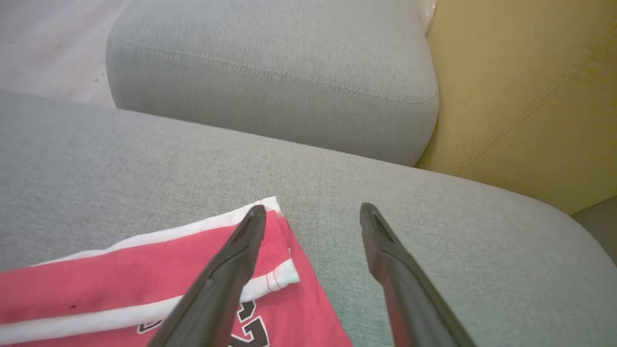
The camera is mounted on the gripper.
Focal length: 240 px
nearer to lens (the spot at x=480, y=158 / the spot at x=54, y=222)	spot at x=54, y=222
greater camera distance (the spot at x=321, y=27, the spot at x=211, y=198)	spot at x=321, y=27
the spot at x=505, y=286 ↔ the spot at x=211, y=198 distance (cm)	23.7
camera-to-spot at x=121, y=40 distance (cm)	32.7
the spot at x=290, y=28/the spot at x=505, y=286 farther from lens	spot at x=290, y=28
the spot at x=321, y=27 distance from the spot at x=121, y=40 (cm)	29.5
